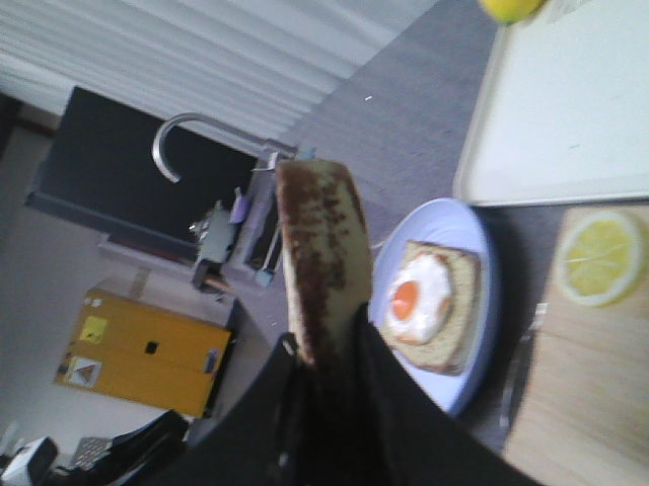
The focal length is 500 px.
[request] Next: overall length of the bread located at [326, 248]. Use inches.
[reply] 2.0 inches
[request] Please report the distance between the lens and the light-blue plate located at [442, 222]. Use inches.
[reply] 18.6 inches
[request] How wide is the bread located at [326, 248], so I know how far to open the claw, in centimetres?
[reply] 1.9 centimetres
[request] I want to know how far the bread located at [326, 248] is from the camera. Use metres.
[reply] 0.103 metres
